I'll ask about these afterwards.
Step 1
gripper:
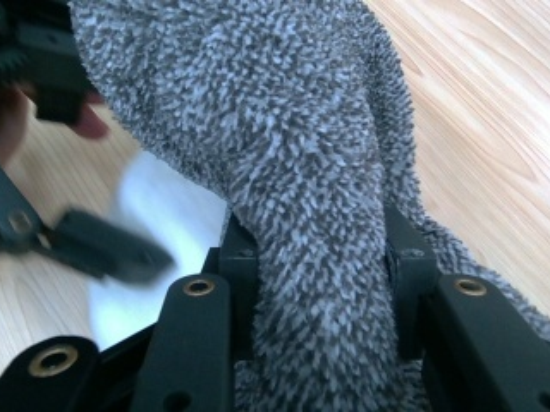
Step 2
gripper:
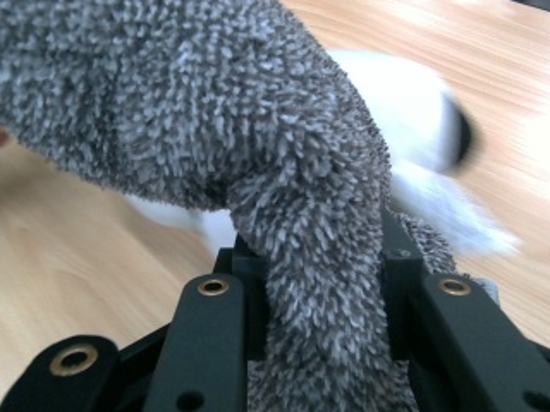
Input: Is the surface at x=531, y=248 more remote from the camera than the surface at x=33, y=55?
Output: Yes.
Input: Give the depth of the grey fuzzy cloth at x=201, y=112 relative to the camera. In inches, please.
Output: About 2.8 inches.
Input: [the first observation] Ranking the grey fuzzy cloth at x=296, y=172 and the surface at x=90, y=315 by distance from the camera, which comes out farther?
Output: The surface at x=90, y=315.
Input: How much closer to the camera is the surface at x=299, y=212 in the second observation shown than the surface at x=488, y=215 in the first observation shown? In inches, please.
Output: 5.7 inches.
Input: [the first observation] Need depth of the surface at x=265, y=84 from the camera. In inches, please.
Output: About 3.2 inches.
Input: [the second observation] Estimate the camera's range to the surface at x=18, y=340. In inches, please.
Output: About 10.1 inches.
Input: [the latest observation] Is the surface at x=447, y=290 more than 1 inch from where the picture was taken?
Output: Yes.
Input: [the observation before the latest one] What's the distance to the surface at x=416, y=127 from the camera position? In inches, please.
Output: About 9.4 inches.
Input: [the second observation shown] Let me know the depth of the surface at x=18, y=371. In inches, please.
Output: About 9.6 inches.
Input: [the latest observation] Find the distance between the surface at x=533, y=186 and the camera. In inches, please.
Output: About 10.4 inches.
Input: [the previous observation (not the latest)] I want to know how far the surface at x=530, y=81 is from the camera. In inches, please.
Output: About 9.6 inches.
